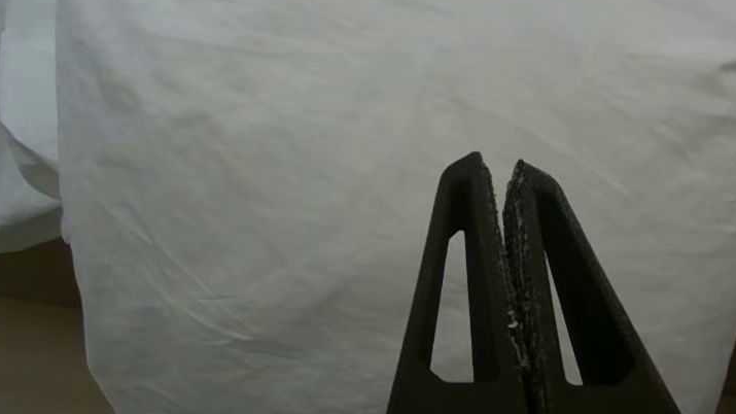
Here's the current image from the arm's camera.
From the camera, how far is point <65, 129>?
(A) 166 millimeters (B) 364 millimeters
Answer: B
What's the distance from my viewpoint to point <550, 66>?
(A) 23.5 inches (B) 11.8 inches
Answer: B
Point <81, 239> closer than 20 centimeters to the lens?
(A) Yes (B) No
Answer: B
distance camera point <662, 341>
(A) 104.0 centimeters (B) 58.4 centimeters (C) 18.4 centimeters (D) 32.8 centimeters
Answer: D
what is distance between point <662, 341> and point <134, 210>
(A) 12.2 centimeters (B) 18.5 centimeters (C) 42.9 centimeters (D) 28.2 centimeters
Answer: D
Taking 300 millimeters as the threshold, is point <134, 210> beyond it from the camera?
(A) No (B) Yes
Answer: B
